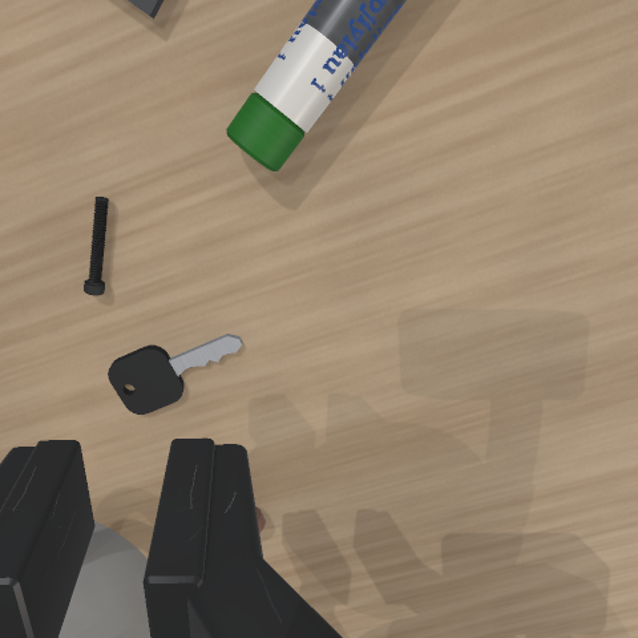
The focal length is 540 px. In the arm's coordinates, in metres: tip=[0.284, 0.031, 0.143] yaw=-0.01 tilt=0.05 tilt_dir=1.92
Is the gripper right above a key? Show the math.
Key: at (162, 372)
Going straight down, the gripper lands at: (194, 293)
Offset right in the picture: about -0.012 m
Offset up in the picture: about -0.026 m
Picture right, in the arm's axes = (cos(yaw), sin(yaw)) = (cos(-0.01), sin(-0.01)) = (1.000, -0.010)
Picture up, in the arm's axes = (-sin(yaw), cos(yaw)) = (0.010, 1.000)
Move = offset right * picture right + offset up * picture up = -0.012 * (1.000, -0.010) + (-0.026) * (0.010, 1.000) = (-0.012, -0.026) m
Target = tip + move = (0.284, 0.031) + (-0.012, -0.026) = (0.272, 0.005) m
Length of the move = sqrt((-0.012)^2 + (-0.026)^2) = 0.029 m
Lined up (within 0.02 m)? 0.029 >= 0.02, so no
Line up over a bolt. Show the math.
Bolt: at (97, 249)
Going straight down, the gripper lands at: (194, 293)
Offset right in the picture: about -0.027 m
Offset up in the picture: about 0.016 m
Picture right, in the arm's axes = (cos(yaw), sin(yaw)) = (cos(-0.01), sin(-0.01)) = (1.000, -0.010)
Picture up, in the arm's axes = (-sin(yaw), cos(yaw)) = (0.010, 1.000)
Move = offset right * picture right + offset up * picture up = -0.027 * (1.000, -0.010) + 0.016 * (0.010, 1.000) = (-0.027, 0.016) m
Target = tip + move = (0.284, 0.031) + (-0.027, 0.016) = (0.257, 0.047) m
Length of the move = sqrt((-0.027)^2 + 0.016^2) = 0.031 m
Already lined up (within 0.02 m)? 0.031 >= 0.02, so no
